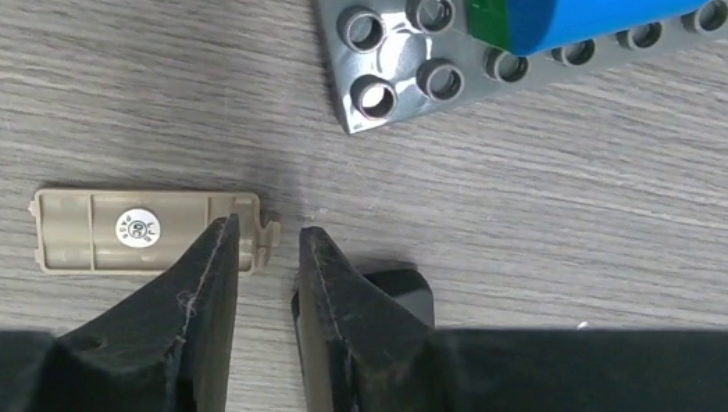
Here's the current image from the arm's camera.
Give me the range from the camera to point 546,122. Close to 16.5 centimetres.
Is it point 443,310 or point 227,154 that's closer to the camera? The closer one is point 227,154.
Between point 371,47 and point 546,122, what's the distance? My estimate is 5.8 centimetres.
